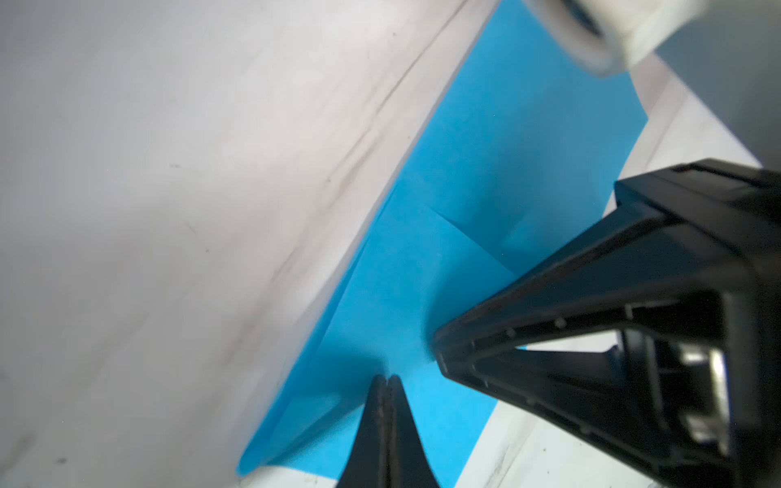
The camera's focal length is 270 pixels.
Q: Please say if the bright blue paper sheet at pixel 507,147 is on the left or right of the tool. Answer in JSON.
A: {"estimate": "right"}
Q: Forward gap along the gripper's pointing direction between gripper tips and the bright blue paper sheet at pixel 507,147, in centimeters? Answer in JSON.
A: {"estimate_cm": 5.2}
